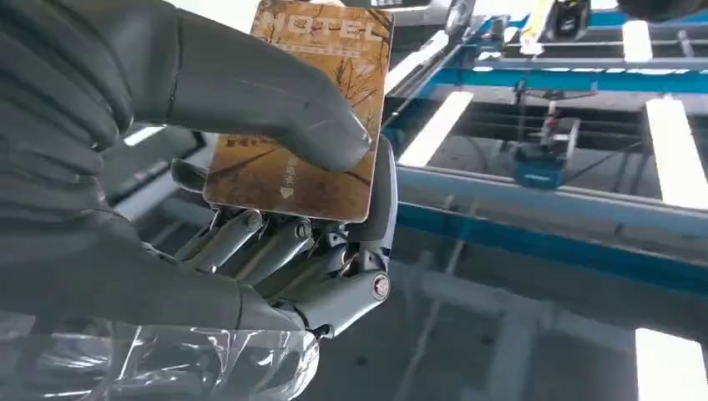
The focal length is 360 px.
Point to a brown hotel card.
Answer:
(332, 191)

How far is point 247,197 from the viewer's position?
4.69 inches

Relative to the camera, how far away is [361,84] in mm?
128

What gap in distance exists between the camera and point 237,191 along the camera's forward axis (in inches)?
4.70
